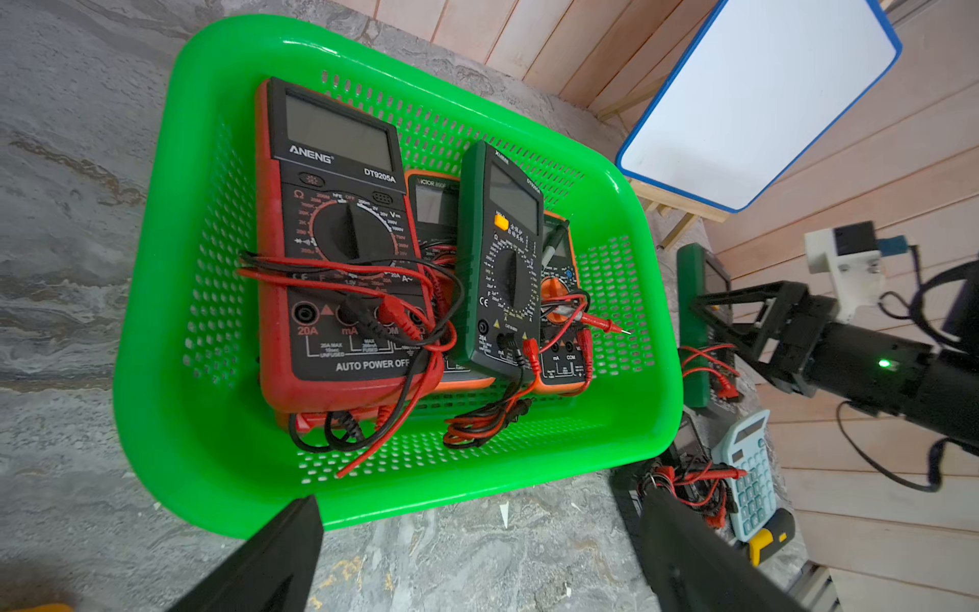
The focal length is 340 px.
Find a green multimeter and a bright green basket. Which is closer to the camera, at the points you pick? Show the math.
Green multimeter: at (501, 200), depth ≈ 26.7 cm
Bright green basket: at (219, 464), depth ≈ 14.3 cm
Comparison: 14.3 < 26.7
Answer: bright green basket
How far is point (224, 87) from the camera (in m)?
0.183
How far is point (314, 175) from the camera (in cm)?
18.8
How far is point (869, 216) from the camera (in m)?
0.504
